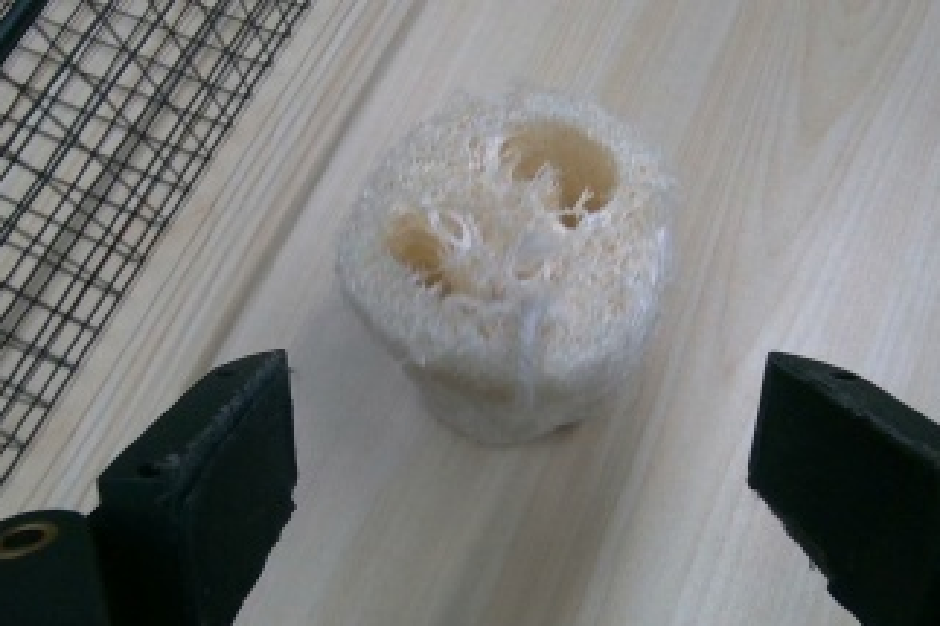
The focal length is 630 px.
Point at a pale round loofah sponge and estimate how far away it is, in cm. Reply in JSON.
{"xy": [504, 260], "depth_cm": 10.7}
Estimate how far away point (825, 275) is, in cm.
18.8
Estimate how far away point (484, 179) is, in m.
0.12
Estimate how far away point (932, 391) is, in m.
0.18
